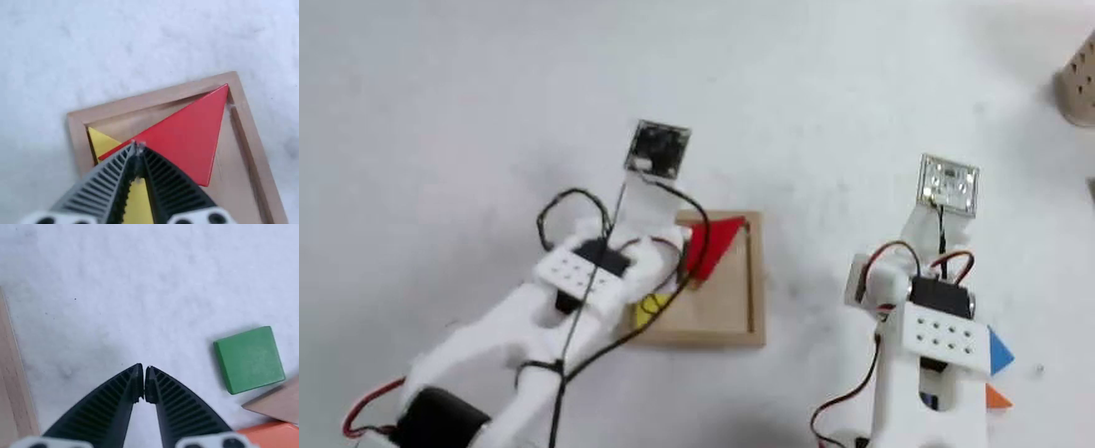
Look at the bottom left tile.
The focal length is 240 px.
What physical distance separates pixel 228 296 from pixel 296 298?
4.5cm

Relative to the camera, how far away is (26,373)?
0.17 m

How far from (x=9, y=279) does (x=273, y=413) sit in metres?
0.21

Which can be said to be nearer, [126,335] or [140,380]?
[140,380]

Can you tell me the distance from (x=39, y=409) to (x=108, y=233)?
0.444 feet

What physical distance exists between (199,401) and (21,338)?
135 millimetres

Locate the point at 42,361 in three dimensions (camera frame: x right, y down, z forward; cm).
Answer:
(-7.7, 1.9, 17.4)

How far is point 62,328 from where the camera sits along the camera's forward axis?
0.567 feet

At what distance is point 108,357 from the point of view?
6.79 inches

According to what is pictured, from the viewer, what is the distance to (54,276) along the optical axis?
172 millimetres

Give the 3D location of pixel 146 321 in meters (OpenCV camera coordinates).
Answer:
(-0.002, -0.010, 0.170)

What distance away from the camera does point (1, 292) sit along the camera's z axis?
6.83 inches

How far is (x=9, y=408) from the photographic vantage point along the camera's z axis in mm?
173

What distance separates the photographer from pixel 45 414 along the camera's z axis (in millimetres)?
174

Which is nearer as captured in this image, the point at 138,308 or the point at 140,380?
the point at 140,380

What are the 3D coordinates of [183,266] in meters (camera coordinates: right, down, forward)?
(0.024, -0.048, 0.168)

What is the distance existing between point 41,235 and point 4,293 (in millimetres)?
49

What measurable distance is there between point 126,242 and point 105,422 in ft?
0.41

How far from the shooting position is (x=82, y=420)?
9.0 cm

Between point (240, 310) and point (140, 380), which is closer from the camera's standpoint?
point (140, 380)

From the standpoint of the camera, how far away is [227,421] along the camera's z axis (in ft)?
0.57
